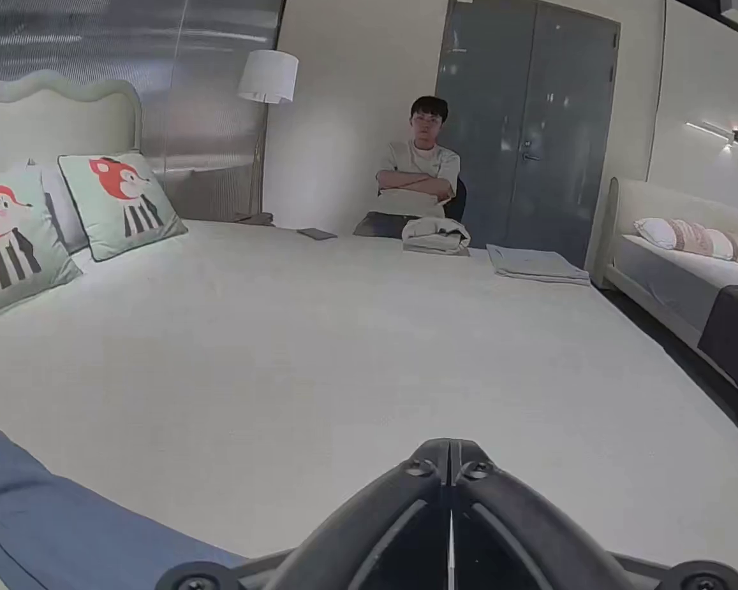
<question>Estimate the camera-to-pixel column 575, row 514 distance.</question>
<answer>about 0.26 metres</answer>
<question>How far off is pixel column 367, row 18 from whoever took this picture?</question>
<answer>about 2.34 metres</answer>
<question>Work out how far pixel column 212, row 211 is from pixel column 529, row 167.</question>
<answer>about 2.35 metres</answer>
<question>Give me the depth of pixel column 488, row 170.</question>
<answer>about 2.57 metres</answer>
